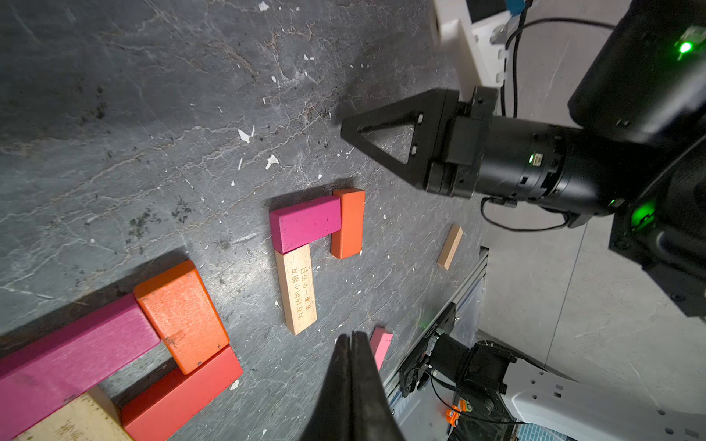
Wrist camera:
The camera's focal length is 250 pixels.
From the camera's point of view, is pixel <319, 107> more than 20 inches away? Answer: no
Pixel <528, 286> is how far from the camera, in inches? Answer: 24.5 inches
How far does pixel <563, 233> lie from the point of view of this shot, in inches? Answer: 21.0 inches
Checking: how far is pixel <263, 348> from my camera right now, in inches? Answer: 8.0 inches
